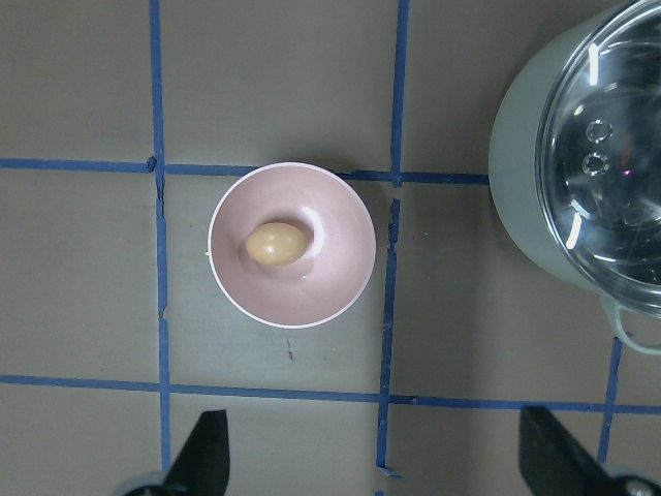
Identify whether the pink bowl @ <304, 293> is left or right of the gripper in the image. left
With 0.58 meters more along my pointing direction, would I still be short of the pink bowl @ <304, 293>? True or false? false
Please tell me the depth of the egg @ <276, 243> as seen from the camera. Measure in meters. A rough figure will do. roughly 0.45 meters
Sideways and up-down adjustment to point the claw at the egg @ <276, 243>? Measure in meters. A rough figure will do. left 0.07 meters and up 0.03 meters
